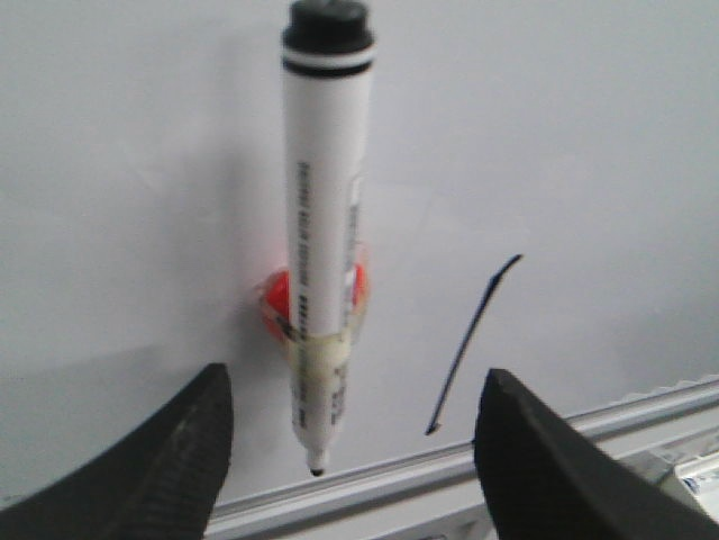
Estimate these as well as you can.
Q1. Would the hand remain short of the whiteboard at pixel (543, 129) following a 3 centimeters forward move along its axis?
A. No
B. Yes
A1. B

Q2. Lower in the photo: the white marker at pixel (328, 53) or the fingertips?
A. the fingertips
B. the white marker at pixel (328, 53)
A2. A

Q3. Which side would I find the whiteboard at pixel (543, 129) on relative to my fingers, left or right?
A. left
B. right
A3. B

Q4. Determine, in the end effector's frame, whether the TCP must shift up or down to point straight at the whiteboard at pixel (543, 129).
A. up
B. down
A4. A

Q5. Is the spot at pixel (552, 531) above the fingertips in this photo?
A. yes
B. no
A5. B

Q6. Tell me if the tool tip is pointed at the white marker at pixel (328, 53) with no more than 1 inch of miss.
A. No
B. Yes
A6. A

